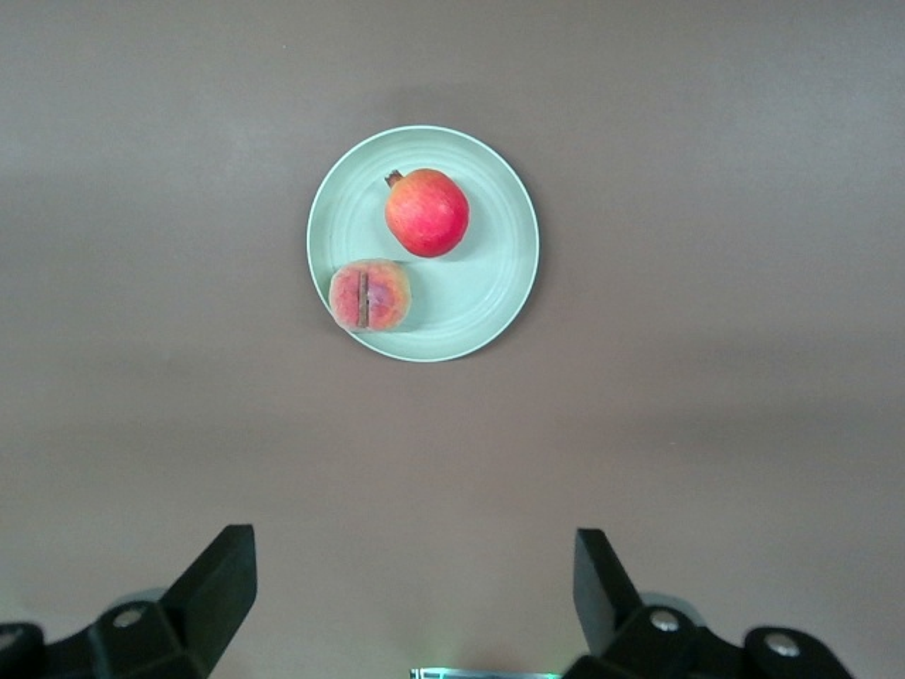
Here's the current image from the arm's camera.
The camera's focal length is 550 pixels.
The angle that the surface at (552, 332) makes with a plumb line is 90 deg.
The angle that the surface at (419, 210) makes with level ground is 10 deg.
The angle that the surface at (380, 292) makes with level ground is 19 deg.
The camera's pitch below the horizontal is 77 deg.
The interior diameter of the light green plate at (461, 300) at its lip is 213 millimeters.
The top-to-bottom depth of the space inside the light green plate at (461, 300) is 17 millimeters.
